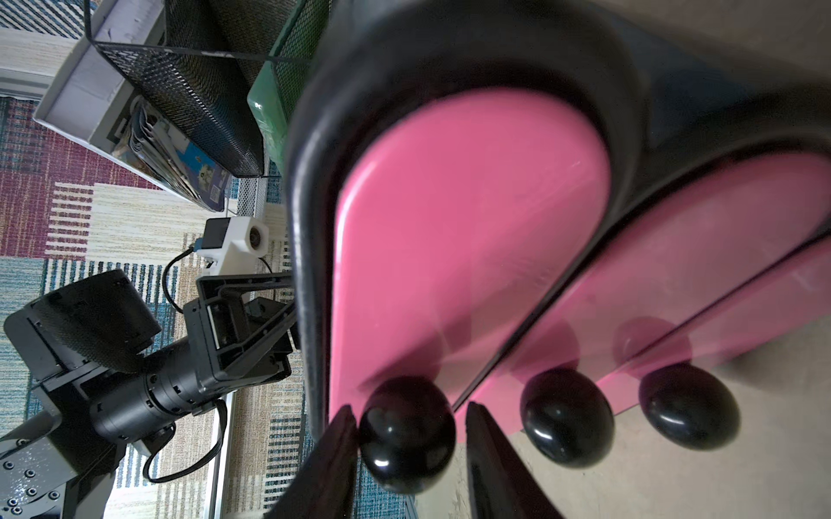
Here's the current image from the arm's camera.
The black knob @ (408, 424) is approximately 1.1 inches in width.
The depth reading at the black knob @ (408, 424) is 3.3 inches.
